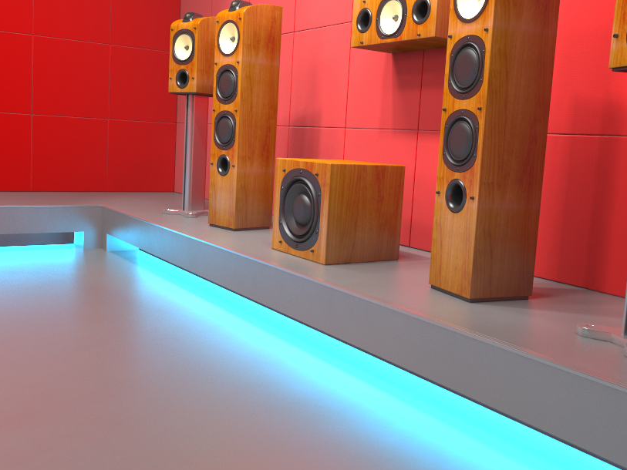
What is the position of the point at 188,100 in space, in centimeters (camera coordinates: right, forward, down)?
(-65, 354, -70)

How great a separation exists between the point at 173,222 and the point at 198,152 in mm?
489

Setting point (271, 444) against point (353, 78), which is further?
point (353, 78)

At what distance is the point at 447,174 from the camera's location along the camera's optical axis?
2.05 m

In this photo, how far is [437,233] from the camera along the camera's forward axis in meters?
2.10

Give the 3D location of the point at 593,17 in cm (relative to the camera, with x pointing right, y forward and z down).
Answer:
(90, 221, -70)

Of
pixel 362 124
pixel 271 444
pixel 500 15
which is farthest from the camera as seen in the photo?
pixel 362 124

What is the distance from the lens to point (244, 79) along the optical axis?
9.99 ft

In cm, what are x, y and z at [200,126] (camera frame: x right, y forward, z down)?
(-60, 360, -58)

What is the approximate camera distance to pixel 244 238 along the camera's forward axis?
115 inches

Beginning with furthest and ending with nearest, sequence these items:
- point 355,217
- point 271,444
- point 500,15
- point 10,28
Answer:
point 10,28 > point 355,217 > point 500,15 > point 271,444

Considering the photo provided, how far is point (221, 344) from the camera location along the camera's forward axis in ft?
7.41

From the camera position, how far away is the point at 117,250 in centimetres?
386

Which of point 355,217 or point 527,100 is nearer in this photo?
point 527,100

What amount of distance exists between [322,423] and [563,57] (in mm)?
1471

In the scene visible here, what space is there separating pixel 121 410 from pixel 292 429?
1.40ft

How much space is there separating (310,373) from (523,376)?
27.8 inches

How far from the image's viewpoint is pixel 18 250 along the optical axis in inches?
145

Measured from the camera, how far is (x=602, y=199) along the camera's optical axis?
221cm

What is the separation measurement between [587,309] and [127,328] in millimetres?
1484

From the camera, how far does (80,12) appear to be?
440cm

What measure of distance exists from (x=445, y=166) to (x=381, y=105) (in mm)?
1080

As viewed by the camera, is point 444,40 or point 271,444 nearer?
point 271,444
